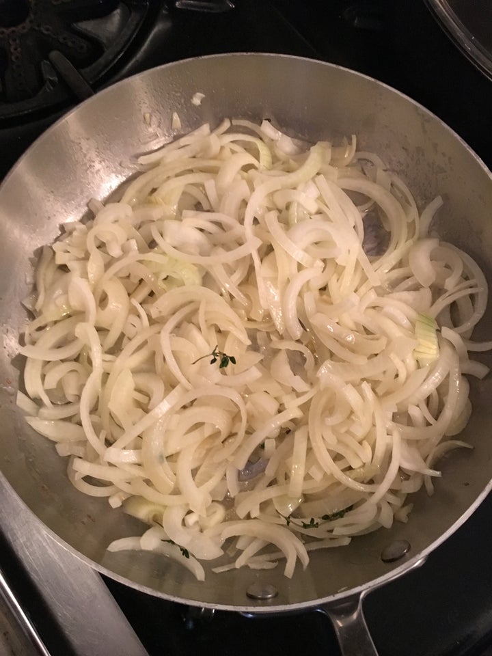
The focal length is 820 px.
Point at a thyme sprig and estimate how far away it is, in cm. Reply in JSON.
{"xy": [317, 521], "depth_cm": 46.9}
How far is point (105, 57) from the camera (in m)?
0.553
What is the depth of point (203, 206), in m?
0.549
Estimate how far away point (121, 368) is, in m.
0.493
